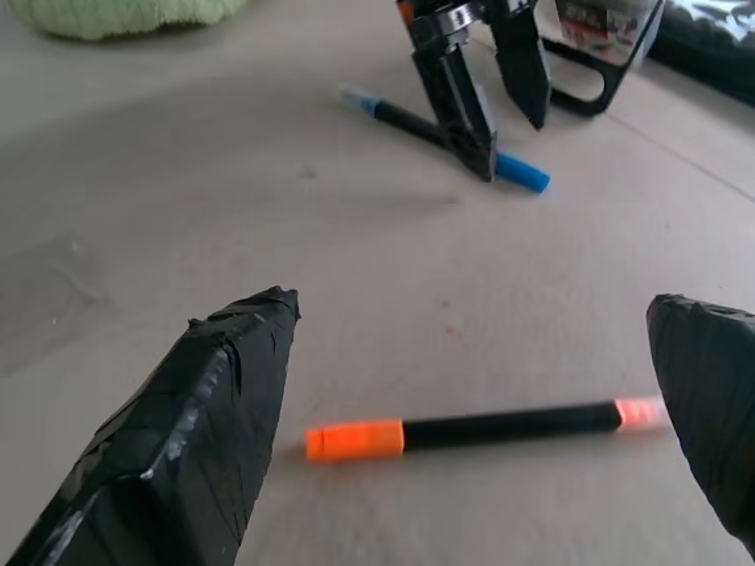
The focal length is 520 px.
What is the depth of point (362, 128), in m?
0.28
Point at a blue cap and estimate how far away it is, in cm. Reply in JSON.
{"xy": [512, 168], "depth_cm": 26.3}
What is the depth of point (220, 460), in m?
0.07
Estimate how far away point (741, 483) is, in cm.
7.0
